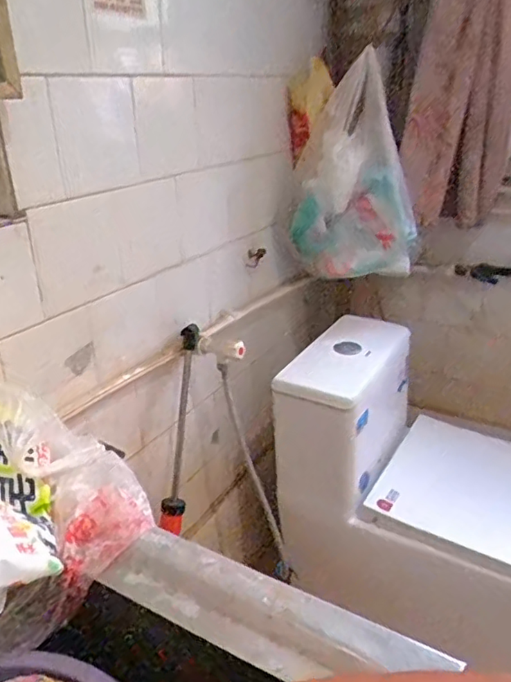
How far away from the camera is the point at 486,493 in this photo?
3.948 feet

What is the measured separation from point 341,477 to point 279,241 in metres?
0.47

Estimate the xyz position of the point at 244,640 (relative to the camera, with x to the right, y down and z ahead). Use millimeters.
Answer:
(-9, 236, 438)

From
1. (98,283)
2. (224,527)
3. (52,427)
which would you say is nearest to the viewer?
(52,427)

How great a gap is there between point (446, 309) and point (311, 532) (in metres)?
0.59

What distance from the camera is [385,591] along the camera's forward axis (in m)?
1.04

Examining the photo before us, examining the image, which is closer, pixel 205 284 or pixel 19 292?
pixel 19 292

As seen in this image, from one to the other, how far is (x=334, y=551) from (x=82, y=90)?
893 mm

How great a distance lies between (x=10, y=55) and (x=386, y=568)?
982 millimetres

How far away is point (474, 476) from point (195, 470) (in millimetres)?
607

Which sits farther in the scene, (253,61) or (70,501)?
(253,61)

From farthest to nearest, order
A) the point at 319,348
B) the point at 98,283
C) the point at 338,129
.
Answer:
1. the point at 319,348
2. the point at 338,129
3. the point at 98,283

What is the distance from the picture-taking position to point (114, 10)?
0.69 meters

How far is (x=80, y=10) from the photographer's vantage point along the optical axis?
0.66 meters

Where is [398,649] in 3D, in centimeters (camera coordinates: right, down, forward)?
(10.9, 23.5, 42.2)

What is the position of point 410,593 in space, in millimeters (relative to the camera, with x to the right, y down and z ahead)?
(285, 462, 1015)

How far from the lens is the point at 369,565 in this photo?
1044 mm

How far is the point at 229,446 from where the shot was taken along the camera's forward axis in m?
1.14

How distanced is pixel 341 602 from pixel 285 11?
3.600 ft

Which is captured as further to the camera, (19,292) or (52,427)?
(19,292)

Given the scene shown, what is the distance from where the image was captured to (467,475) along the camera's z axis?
121.9 centimetres

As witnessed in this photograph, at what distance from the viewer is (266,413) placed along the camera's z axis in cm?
109.9

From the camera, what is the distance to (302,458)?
1.03m
